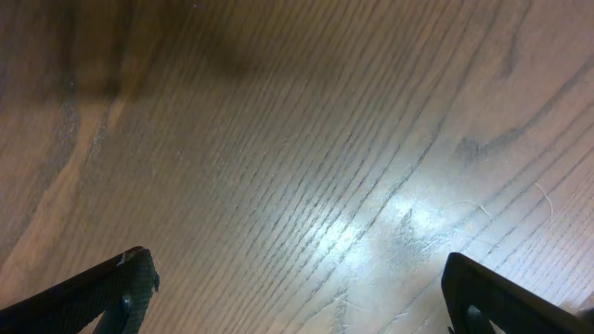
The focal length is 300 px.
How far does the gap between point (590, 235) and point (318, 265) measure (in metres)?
0.207

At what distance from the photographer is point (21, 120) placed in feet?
0.515

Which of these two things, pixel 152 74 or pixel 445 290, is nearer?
pixel 445 290

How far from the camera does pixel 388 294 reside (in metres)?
0.219

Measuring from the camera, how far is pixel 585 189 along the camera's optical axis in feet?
0.694

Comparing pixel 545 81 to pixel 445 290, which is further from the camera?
pixel 545 81

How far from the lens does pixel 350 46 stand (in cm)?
16.6

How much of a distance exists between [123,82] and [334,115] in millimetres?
116

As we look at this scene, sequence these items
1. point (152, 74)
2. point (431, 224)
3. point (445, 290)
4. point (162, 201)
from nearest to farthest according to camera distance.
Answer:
point (445, 290)
point (152, 74)
point (162, 201)
point (431, 224)

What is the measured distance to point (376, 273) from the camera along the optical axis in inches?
8.35

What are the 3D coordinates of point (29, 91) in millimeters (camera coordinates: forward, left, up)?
(153, 136, 38)

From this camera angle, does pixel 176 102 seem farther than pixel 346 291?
No

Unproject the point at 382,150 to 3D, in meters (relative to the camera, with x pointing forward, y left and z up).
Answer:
(0.186, -0.055, 0.009)

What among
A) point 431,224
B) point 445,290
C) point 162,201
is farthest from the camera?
point 431,224

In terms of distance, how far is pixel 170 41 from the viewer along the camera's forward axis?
0.154 meters

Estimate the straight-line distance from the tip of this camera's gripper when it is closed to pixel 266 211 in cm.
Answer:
9.5

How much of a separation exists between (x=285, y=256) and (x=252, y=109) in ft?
0.321

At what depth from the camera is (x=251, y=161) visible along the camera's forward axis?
17.8 centimetres

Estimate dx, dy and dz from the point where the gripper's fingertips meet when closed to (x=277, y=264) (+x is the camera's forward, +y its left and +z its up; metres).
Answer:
(0.106, 0.011, -0.031)

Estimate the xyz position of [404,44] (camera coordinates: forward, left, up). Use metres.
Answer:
(0.169, -0.062, 0.068)

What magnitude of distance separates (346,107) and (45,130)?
16.5 cm

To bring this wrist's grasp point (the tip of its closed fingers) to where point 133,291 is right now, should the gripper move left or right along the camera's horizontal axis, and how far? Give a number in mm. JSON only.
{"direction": "left", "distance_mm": 46}

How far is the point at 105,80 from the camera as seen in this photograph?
156mm

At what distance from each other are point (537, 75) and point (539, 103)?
0.018 meters

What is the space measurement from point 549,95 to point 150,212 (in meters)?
0.258

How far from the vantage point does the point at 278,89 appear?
0.168 metres

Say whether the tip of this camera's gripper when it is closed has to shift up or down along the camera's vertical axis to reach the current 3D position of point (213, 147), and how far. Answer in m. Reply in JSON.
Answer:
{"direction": "up", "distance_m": 0.045}
